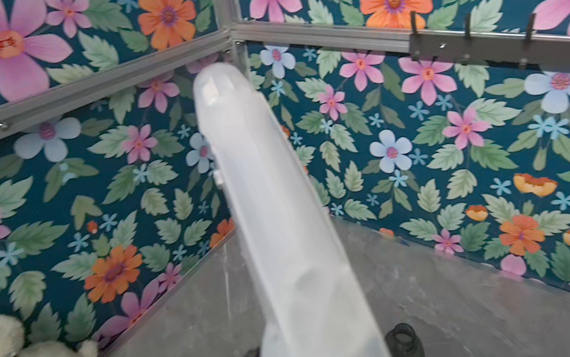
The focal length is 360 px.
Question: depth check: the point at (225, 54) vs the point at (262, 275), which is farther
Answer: The point at (225, 54)

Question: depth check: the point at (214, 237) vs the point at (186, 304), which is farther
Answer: The point at (214, 237)

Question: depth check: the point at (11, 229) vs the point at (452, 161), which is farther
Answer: The point at (452, 161)

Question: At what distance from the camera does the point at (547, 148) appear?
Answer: 533 mm

